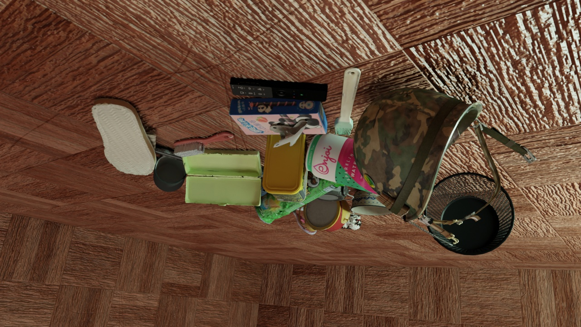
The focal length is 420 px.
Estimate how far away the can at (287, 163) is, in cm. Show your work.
Opposite edges: (301, 134), (298, 201)
Physical span parallel to the image plane ≈ 13.3 cm
Span in the image = √((301 - 298)² + (201 - 134)²) = 67 px
Depth = focal length · physical span / span in the image = 420 · 13.3 / 67 = 83.4 cm
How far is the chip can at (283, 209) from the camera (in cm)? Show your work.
Opposite edges: (259, 218), (331, 181)
Physical span parallel to the image plane ≈ 18.6 cm
Span in the image = √((331 - 259)² + (218 - 181)²) = 81 px
Depth = focal length · physical span / span in the image = 420 · 18.6 / 81 = 96.4 cm
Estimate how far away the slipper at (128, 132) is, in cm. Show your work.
Opposite edges: (113, 98), (136, 175)
Physical span parallel to the image plane ≈ 16.6 cm
Span in the image = √((136 - 113)² + (175 - 98)²) = 80 px
Depth = focal length · physical span / span in the image = 420 · 16.6 / 80 = 87.2 cm
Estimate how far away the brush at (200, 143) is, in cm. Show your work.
Opposite edges: (174, 150), (233, 137)
Physical span parallel to the image plane ≈ 13.1 cm
Span in the image = √((233 - 174)² + (150 - 137)²) = 60 px
Depth = focal length · physical span / span in the image = 420 · 13.1 / 60 = 91.7 cm
